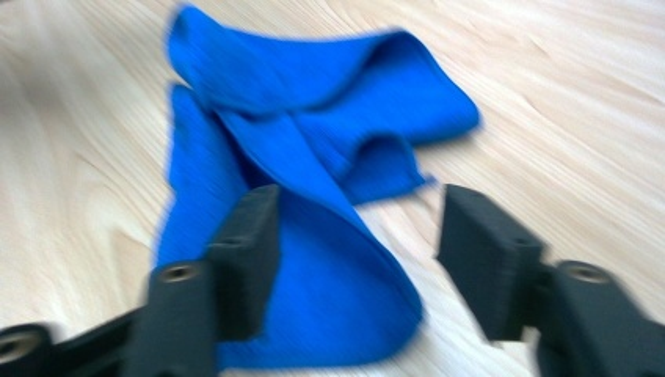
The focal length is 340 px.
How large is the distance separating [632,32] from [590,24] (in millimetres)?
27

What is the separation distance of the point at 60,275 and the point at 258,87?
0.136 m

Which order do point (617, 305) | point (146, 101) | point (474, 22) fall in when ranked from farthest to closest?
point (474, 22), point (146, 101), point (617, 305)

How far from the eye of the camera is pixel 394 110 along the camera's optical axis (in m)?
0.196

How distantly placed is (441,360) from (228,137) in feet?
0.467

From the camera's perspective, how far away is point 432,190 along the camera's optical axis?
0.175m

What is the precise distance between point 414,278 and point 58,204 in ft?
0.628

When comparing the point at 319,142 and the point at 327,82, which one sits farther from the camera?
the point at 327,82

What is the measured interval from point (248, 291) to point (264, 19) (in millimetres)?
275

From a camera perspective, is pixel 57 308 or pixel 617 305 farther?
pixel 57 308

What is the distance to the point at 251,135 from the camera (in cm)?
17.7

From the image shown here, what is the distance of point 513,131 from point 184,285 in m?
0.194

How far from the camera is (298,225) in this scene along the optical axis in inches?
6.29

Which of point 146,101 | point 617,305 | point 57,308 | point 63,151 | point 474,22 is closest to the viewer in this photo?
point 617,305

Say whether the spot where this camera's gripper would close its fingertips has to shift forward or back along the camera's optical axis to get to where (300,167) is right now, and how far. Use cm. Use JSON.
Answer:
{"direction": "forward", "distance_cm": 5.4}

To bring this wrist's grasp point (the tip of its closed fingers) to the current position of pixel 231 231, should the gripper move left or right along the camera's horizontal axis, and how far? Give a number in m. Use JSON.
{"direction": "left", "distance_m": 0.031}

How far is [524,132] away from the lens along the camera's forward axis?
19.4 centimetres

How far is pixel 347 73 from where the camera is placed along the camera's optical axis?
21.2 cm

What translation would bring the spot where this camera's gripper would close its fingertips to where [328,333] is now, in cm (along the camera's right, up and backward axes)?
(-1.0, -5.2, -2.3)

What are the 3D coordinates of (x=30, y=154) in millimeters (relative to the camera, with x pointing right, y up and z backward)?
(-187, 21, -210)

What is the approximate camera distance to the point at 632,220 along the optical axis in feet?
0.518

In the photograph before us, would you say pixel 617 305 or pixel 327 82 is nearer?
pixel 617 305

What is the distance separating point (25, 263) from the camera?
16.5cm

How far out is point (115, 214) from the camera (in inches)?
7.03

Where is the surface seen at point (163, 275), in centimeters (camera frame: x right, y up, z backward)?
(-3.2, -1.7, -6.4)

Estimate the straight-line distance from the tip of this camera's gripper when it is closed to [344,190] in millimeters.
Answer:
62

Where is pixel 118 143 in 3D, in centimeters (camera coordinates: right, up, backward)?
(-13.2, 2.8, -21.0)
